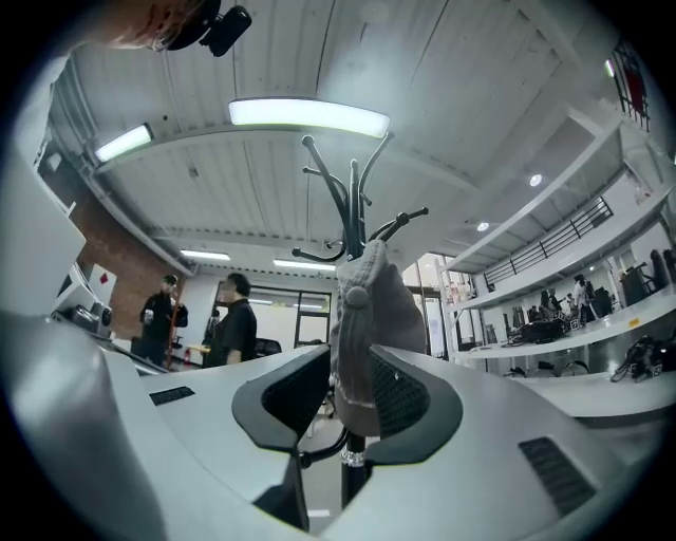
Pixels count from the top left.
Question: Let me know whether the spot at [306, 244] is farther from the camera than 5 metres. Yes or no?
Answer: No.

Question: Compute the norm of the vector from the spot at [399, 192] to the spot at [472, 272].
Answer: 1.24 metres.

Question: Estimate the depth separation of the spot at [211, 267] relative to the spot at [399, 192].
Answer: 1.97 metres.

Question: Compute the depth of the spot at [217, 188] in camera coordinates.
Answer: 1.65 metres.

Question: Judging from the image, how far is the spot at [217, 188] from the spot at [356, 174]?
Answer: 2.23 metres.

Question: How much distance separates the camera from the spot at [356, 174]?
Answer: 0.45 metres.

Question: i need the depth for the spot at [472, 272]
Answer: 1.45 metres.

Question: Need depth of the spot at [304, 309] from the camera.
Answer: 4.04 metres.

